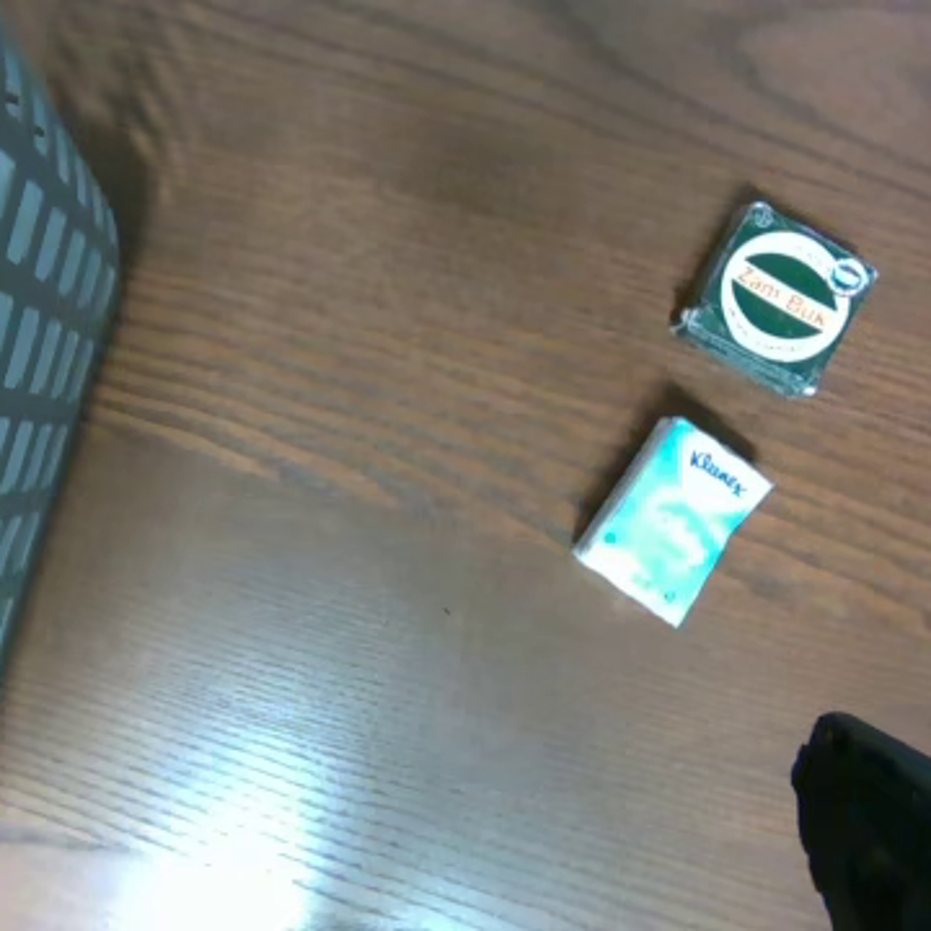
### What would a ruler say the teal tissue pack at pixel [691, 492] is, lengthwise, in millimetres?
72

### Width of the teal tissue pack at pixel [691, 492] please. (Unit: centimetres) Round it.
5

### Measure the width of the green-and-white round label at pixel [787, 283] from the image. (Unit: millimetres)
56

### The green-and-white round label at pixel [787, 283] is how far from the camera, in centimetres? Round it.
36

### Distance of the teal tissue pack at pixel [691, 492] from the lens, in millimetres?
348

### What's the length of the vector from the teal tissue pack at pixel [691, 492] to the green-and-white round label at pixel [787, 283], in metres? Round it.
0.10

